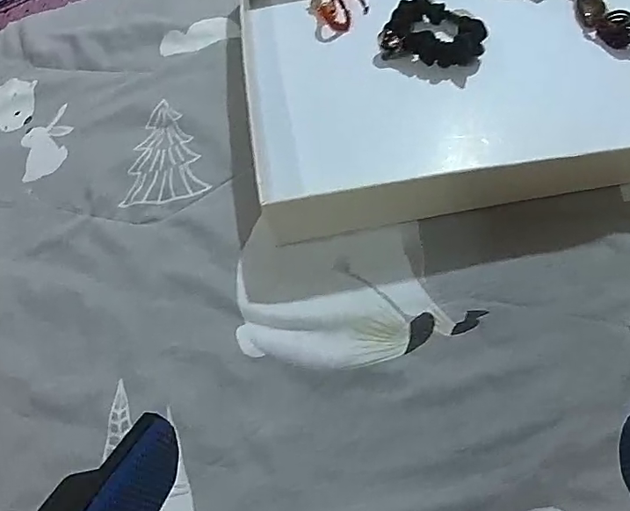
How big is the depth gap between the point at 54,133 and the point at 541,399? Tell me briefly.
It's 120 millimetres farther away.

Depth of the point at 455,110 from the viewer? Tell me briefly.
Depth: 297 millimetres.

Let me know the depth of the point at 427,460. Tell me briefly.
About 201 millimetres from the camera.

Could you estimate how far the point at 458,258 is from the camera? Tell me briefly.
It's roughly 246 millimetres from the lens.

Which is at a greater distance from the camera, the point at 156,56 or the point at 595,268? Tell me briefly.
the point at 156,56

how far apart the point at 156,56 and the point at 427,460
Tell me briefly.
It comes to 309 millimetres.

